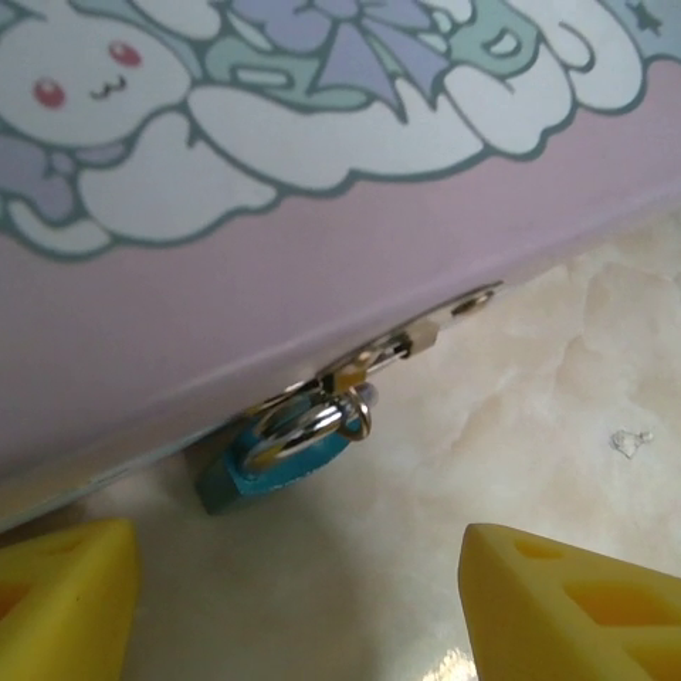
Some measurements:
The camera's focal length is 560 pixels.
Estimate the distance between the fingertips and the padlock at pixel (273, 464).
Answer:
About 0.017 m
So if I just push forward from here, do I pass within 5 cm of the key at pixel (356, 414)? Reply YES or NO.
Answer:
YES
